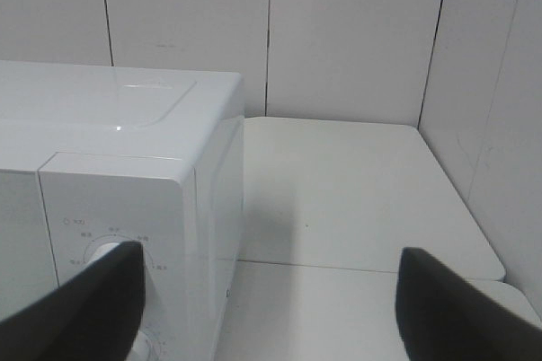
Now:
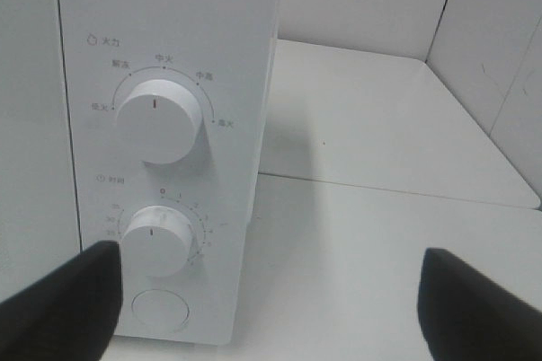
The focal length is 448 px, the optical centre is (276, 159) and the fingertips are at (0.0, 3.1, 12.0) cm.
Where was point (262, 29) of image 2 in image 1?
[176, 207]
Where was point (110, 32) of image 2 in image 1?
[77, 216]
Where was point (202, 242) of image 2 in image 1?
[159, 351]
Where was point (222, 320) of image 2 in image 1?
out of view
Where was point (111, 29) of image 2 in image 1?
[78, 214]
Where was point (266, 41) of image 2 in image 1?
[180, 213]
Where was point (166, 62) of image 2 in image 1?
[116, 231]
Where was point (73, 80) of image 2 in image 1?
[56, 246]
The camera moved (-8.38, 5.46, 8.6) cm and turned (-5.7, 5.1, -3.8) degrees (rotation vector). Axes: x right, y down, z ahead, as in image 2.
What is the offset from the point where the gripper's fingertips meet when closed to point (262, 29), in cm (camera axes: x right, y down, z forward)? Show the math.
In image 1: (176, 207)
Lens distortion: small
With the camera's turn undone = (176, 207) rotated by (5.7, -5.1, 3.8) degrees = (132, 155)
Shift in x = 132 - 262 = -130 px
Pixels from centre = 132 - 276 = -144 px
Depth = (focal length × move right - pixels from centre × move ahead) / shift = (448 × (-8.38) - (-144) × 8.6) / (-130) = (-3754.24 - (-1238.4)) / (-130) = -2515.84 / (-130) = 19.4 cm
Right of the camera = (x - centre x) × depth / focal length = (262 - 276) × 19.4 / 448 = -0.6 cm
Down from the camera = (y - centre y) × depth / focal length = (29 - 159) × 19.4 / 448 = -5.6 cm
Offset = (right, down, depth) - fingertips = (-0.6, -5.6, 19.4) - (0.0, 3.1, 12.0) = (-0.6, -8.7, 7.4) cm
Would the fingertips close on that exact spot? no
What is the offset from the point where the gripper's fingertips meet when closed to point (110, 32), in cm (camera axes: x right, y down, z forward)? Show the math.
In image 1: (77, 216)
Lens distortion: small
With the camera's turn undone = (77, 216) rotated by (5.7, -5.1, 3.8) degrees = (27, 158)
Shift in y = 158 - 32 = 126 px
Pixels from centre = 158 - 159 = -1 px
Depth = (focal length × move down - pixels from centre × move ahead) / shift = (448 × 5.46 - (-1) × 8.6) / 126 = (2446.08 - (-8.6)) / 126 = 2454.68 / 126 = 19.5 cm
Right of the camera = (x - centre x) × depth / focal length = (110 - 276) × 19.5 / 448 = -7.2 cm
Down from the camera = (y - centre y) × depth / focal length = (32 - 159) × 19.5 / 448 = -5.5 cm
Offset = (right, down, depth) - fingertips = (-7.2, -5.5, 19.5) - (0.0, 3.1, 12.0) = (-7.2, -8.6, 7.5) cm
Would the fingertips close on that exact spot? no
